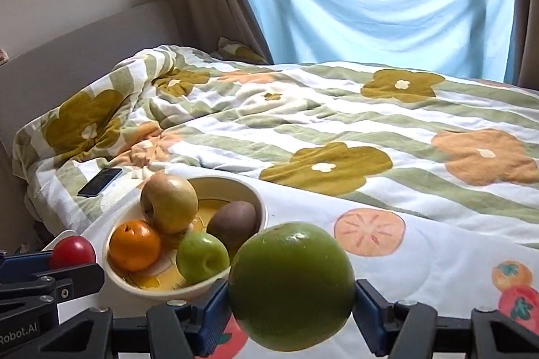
**If the red tomato at (72, 253) and the large green fruit at (291, 287) traded places in a tray, with the large green fruit at (291, 287) moving to where the red tomato at (72, 253) is, which way in the image would the large green fruit at (291, 287) move, right or left?**
Left

**Which way should the gripper drift, right or left, to bump into the dark phone?**
Left

**Looking at the front of a transparency of this image, is the large green fruit at (291, 287) on the left or right of the dark phone?**
Right

**Compared with the spot now at the image centre, does the red tomato at (72, 253) slip out of the picture earlier or later when the camera turns right?**
Earlier

**If a flash went off at the camera, which object would its light reach last, the red tomato at (72, 253) or the large green fruit at (291, 287)?**
The red tomato

